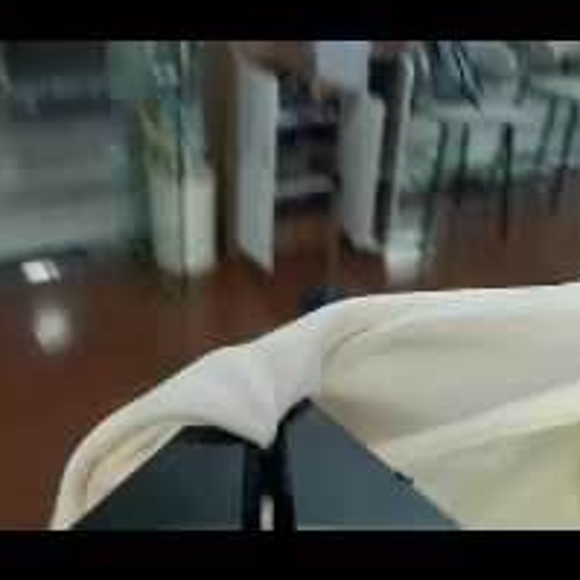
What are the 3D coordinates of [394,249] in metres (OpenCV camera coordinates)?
(0.427, -0.166, 2.869)

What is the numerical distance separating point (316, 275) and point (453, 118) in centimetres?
90.0

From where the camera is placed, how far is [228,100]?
2307 mm

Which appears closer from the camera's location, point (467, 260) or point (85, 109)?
point (85, 109)

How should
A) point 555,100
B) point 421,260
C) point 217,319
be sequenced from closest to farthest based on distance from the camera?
point 217,319 → point 421,260 → point 555,100

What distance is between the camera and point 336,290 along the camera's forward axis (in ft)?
8.287

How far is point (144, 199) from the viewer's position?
254.2cm

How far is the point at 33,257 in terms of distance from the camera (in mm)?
2528

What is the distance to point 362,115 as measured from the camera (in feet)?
8.190

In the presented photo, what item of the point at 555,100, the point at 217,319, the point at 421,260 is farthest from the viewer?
the point at 555,100

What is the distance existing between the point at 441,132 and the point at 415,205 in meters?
0.331

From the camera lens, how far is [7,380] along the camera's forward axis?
1983 mm

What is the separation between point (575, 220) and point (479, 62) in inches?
35.74

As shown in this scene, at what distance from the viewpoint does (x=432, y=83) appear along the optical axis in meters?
2.821

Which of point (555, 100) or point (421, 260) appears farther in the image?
point (555, 100)

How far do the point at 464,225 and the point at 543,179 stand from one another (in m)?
0.668

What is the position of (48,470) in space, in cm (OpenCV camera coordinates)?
(-58.7, 43.9, 168.2)

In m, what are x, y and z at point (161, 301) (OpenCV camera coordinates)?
(-0.443, 0.040, 2.412)

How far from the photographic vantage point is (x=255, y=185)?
7.829 feet

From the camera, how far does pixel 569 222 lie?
3287 millimetres

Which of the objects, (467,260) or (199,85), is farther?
(467,260)

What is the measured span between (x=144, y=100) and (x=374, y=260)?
1.055 m

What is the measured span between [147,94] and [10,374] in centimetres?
100.8
